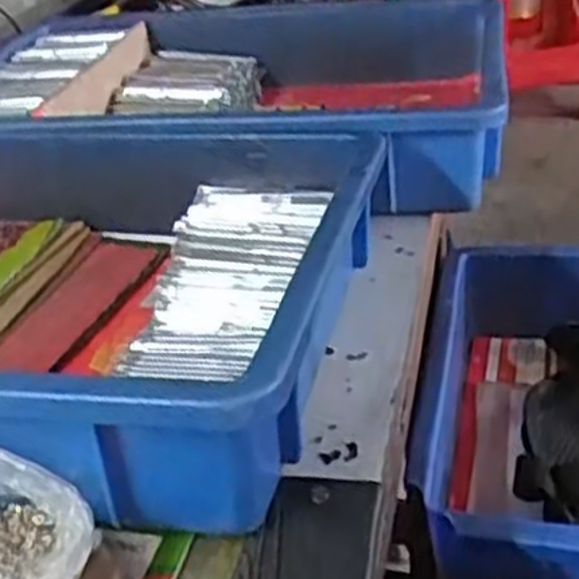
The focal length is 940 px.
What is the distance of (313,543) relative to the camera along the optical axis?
36.4cm

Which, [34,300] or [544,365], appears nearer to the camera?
[34,300]

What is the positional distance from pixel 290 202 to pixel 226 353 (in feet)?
0.428

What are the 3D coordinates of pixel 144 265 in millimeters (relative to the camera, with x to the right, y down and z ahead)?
(-90, -15, 581)

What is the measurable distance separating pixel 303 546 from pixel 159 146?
30.4 centimetres

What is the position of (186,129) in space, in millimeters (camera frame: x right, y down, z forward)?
(-66, -102, 588)

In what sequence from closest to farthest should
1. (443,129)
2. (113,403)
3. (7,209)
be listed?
(113,403), (443,129), (7,209)

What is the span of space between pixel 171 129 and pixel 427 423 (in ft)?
0.785

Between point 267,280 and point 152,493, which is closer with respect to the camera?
point 152,493

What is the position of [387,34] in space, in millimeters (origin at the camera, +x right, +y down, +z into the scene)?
(87, -228, 828)

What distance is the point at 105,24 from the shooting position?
91.1cm

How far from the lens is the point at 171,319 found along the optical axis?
515 millimetres

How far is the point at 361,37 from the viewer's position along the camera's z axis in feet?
2.735

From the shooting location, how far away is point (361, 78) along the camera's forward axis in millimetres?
872

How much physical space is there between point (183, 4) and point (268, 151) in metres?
0.388

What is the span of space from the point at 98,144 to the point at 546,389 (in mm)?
339

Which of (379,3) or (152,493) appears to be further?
(379,3)

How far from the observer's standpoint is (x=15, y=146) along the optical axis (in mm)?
611

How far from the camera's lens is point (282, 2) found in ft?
2.724

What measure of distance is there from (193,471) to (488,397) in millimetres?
344

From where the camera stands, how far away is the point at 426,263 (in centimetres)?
58.4

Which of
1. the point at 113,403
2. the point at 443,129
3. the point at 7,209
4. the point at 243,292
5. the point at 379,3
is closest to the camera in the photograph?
the point at 113,403

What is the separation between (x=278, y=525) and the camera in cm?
37.3
